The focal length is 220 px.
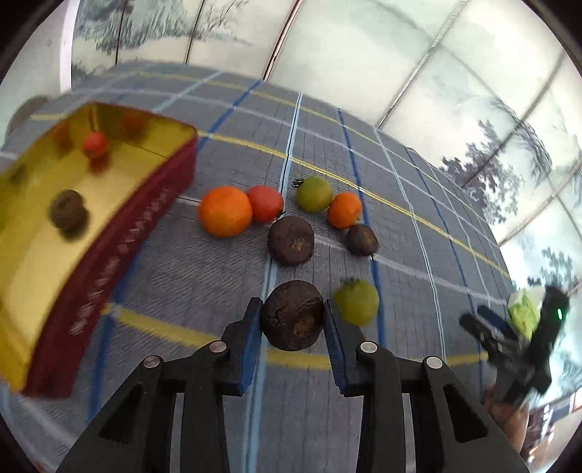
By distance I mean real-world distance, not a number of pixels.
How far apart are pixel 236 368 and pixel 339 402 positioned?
0.351 feet

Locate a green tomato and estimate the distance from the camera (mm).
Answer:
[314, 194], 193 mm

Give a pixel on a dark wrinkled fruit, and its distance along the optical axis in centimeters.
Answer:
(293, 316), 10.5 centimeters

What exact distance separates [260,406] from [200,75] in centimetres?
55.7

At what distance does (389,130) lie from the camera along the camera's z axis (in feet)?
2.524

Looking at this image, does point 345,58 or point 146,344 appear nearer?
point 146,344

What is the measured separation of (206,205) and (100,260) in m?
0.081

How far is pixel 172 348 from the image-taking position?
114 millimetres

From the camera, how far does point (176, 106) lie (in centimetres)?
25.1

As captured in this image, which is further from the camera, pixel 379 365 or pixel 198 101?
pixel 198 101

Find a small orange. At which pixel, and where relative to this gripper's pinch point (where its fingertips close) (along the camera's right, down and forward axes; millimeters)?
[344, 210], offset (47, -67, 64)

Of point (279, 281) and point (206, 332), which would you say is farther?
point (279, 281)

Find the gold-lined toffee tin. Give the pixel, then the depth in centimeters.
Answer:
[138, 233], 12.5 centimeters

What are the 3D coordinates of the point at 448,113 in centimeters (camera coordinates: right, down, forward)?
(62.4, -52.8, 60.7)

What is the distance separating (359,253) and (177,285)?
0.509 ft

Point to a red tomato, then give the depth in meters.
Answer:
[265,203], 0.168 meters

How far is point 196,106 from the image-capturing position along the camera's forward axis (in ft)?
0.873

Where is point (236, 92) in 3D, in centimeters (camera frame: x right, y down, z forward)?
(-10.2, -28.8, 33.7)

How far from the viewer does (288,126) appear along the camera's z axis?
1.034ft

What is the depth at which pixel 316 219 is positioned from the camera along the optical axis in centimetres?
21.9

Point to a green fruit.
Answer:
(356, 301)

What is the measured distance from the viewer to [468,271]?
30.3 centimetres

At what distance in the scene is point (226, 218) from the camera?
0.144 meters
